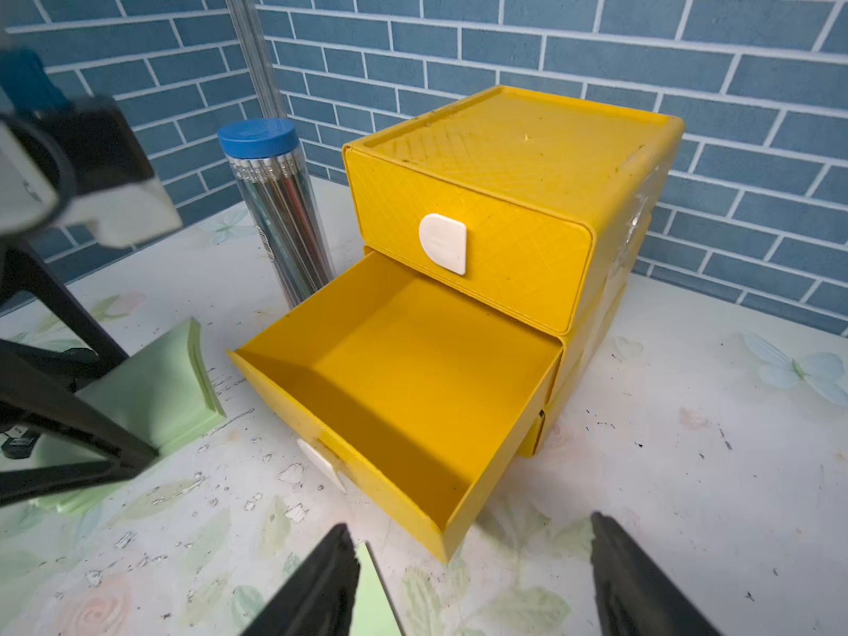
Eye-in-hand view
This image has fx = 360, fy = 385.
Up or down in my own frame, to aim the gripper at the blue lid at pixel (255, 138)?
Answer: Shift up.
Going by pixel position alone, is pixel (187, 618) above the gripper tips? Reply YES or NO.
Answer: NO.
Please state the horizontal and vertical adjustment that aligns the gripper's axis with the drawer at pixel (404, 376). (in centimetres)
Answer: The gripper should go 5.7 cm left and 7.8 cm down.
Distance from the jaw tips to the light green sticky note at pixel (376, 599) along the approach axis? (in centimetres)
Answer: That'd be 8.9 cm.
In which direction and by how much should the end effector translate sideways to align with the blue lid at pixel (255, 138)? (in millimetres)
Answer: 195 mm left, approximately.
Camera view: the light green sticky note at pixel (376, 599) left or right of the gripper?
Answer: Pretty sure it's left.
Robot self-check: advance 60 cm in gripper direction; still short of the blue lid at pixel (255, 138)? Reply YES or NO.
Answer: NO
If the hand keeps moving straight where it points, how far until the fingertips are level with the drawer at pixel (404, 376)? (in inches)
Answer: Looks like 7.4 in.
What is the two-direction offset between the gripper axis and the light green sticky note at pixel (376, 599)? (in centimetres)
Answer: Go 7.0 cm left and 19.2 cm down.
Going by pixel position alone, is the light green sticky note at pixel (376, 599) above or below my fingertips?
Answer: The light green sticky note at pixel (376, 599) appears below the fingertips in the picture.
